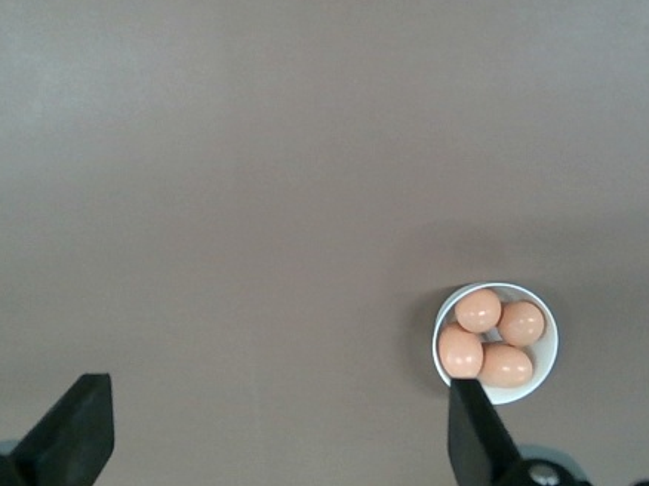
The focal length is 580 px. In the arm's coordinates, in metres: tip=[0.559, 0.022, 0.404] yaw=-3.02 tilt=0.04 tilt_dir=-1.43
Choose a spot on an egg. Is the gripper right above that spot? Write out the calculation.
Egg: pixel (479, 308)
Going straight down, the gripper lands at: (309, 212)
Offset right in the picture ≈ 0.157 m
Offset up in the picture ≈ -0.086 m
Picture right, in the arm's axes = (cos(yaw), sin(yaw)) = (cos(-3.02), sin(-3.02)) = (-0.993, -0.121)
Picture up, in the arm's axes = (-sin(yaw), cos(yaw)) = (0.121, -0.993)
Move = offset right × picture right + offset up × picture up = 0.157 × (-0.993, -0.121) + (-0.086) × (0.121, -0.993) = (-0.166, 0.066) m
New position = tip + move = (0.559, 0.022) + (-0.166, 0.066) = (0.393, 0.088) m
Distance to move = √((-0.166)² + 0.066²) = 0.179 m
Lined up (within 0.02 m)? 0.179 ≥ 0.02, so no
